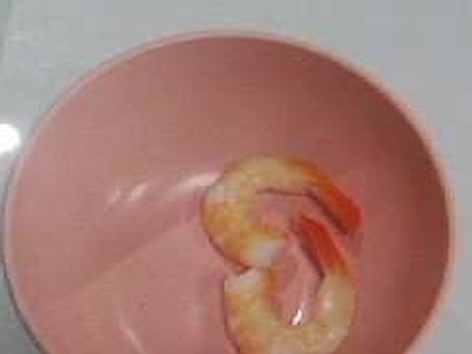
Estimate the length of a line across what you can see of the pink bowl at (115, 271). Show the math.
Physical size ~ 13.3 cm
Edges: (4, 236), (451, 236)
Size in pixels = 451 - 4 = 447 px
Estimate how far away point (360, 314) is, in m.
0.311
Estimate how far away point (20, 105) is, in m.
0.375
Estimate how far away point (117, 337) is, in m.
0.317
